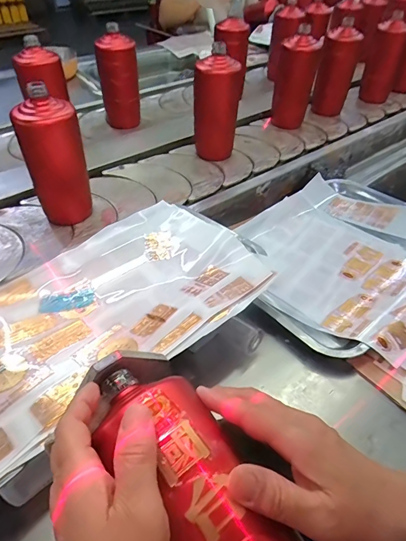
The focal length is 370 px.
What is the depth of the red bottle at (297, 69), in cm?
80.3
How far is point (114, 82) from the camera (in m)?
0.751
